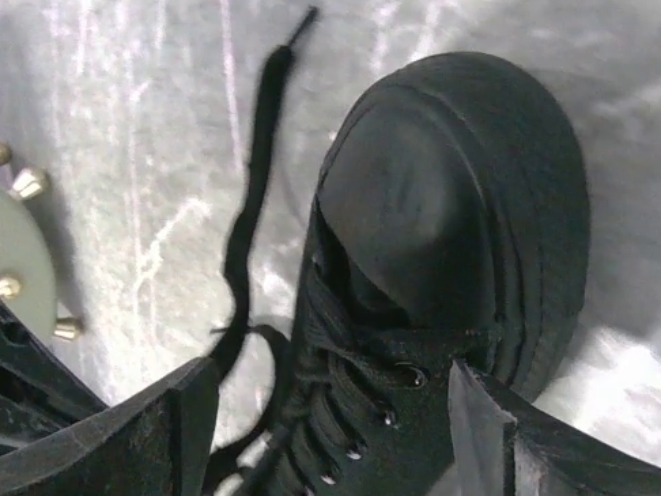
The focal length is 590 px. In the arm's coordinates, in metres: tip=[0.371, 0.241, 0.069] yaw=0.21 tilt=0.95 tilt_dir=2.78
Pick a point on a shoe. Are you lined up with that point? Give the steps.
Shoe: at (444, 279)
Going straight down, the gripper lands at: (367, 356)
Gap right in the image ≈ 0.019 m
Gap up in the image ≈ 0.026 m
Image right, in the arm's axes = (cos(yaw), sin(yaw)) = (cos(0.21), sin(0.21)) = (0.978, 0.208)
Image up, in the arm's axes = (-sin(yaw), cos(yaw)) = (-0.208, 0.978)
Move = gap right × image right + gap up × image up = 0.019 × (0.978, 0.208) + 0.026 × (-0.208, 0.978) = (0.013, 0.029) m
Target = tip + move = (0.371, 0.241) + (0.013, 0.029) = (0.384, 0.270) m
Length of the move = √(0.013² + 0.029²) = 0.032 m
Lined up (within 0.02 m)? 0.032 ≥ 0.02, so no
